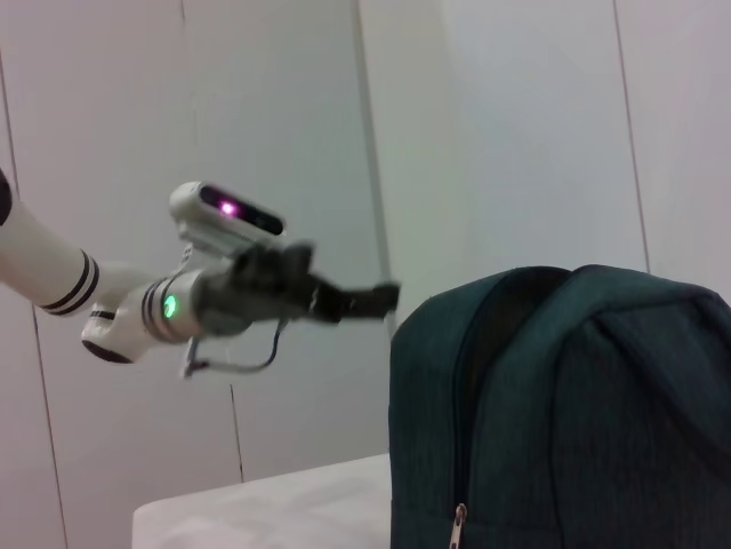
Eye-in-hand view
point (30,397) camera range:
129 cm.
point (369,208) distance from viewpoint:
142 cm.
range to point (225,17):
142 cm.
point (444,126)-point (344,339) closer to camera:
Point (444,126).
